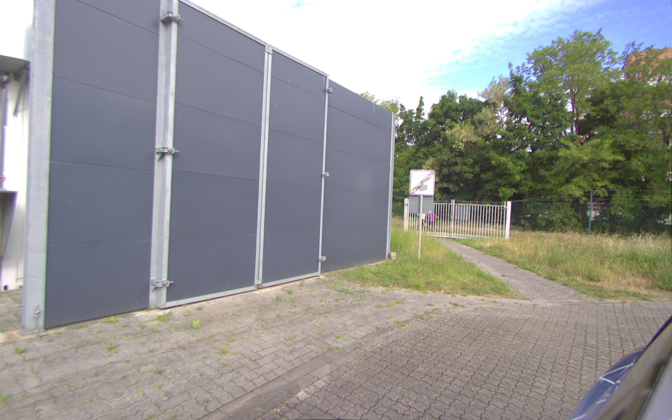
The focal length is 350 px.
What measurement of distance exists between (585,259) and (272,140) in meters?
8.36

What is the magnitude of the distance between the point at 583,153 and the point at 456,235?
29.0 ft

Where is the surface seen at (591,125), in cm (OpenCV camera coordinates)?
(2026, -605, 2709)

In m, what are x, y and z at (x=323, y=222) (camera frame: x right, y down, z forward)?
(-0.15, 0.32, 6.85)

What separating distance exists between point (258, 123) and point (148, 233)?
2.16m

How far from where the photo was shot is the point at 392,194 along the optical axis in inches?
358

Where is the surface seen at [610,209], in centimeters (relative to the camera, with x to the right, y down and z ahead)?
(1987, 27, 2475)

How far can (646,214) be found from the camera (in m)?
23.0

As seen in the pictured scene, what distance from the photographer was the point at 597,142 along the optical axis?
71.5ft

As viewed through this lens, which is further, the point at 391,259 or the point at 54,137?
the point at 391,259

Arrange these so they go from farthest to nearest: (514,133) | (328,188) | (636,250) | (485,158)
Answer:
(485,158) → (514,133) → (636,250) → (328,188)

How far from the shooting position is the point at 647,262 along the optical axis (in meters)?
8.38

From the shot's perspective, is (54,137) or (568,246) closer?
(54,137)

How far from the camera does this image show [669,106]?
2008cm

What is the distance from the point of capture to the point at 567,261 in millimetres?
8705

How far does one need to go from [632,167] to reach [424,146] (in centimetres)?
2005

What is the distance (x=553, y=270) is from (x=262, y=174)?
7316 mm

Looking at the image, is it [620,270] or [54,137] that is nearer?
[54,137]

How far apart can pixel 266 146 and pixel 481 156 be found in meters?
26.8

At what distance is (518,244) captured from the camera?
12.4 m

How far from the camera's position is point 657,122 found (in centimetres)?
2039

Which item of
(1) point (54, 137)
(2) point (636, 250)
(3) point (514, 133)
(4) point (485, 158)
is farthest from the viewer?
(4) point (485, 158)

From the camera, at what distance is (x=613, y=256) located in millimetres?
9025
